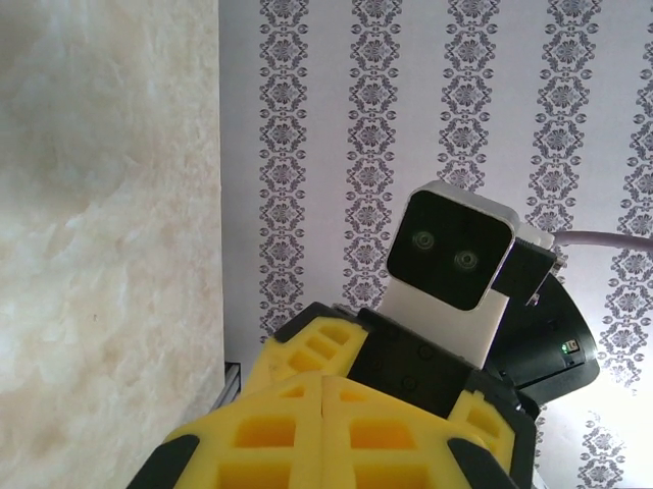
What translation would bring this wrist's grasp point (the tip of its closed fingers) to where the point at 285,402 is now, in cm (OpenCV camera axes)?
(-0.7, -0.5, -1.9)

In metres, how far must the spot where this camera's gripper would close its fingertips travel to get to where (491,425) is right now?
0.071

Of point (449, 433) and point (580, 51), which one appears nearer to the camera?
point (449, 433)

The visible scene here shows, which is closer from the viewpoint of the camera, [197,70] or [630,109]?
[197,70]

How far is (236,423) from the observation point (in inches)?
2.72

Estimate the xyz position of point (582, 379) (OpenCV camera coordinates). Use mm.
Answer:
(152, 76, 229)

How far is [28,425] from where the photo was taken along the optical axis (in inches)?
8.62

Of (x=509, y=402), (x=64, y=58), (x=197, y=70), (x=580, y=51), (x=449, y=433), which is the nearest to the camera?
(x=449, y=433)

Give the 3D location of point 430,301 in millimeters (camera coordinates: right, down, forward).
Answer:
(47, 23, 170)

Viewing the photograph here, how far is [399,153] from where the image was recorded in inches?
23.42

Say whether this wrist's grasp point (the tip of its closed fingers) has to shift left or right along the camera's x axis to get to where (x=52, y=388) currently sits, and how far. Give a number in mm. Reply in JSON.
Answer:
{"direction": "left", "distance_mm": 160}

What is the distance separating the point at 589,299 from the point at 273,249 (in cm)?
49.1

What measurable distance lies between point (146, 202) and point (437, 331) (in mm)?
273

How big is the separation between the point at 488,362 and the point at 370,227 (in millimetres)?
406

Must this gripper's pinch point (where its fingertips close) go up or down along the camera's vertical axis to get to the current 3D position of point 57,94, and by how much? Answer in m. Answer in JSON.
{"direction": "up", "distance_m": 0.124}

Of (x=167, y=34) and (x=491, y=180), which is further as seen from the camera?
(x=491, y=180)

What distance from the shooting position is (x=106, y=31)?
27.6 centimetres

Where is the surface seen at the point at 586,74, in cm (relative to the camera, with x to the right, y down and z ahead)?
(37.4, -24.3, 55.7)

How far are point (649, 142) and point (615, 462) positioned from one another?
509 mm

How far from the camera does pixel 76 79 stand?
0.247 metres

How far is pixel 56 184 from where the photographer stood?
0.234 metres

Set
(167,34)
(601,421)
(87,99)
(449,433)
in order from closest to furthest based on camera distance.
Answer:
(449,433) < (87,99) < (167,34) < (601,421)

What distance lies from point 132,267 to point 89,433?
123 millimetres

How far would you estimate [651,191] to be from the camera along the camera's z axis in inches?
22.65

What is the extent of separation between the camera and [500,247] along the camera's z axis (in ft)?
0.492

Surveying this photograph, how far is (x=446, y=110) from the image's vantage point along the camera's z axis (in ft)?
1.903

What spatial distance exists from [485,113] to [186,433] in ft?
2.023
